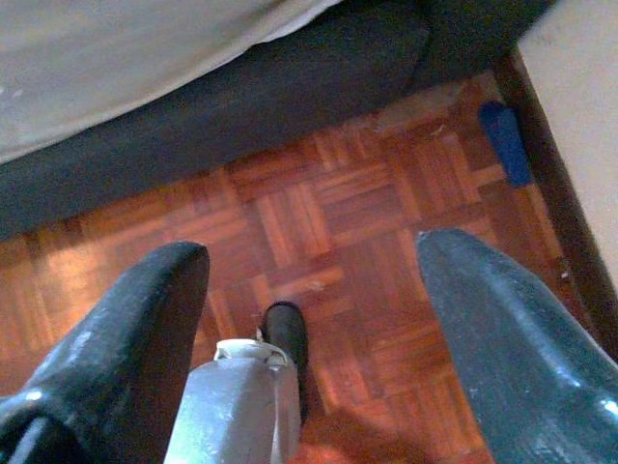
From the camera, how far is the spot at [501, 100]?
Approx. 68.1cm.
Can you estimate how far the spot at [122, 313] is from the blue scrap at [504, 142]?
Approx. 72.0cm.
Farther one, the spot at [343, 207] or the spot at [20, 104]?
The spot at [343, 207].
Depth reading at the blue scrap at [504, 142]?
Approx. 66.1cm.
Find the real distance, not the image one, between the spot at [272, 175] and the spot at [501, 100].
Approx. 42.7cm.
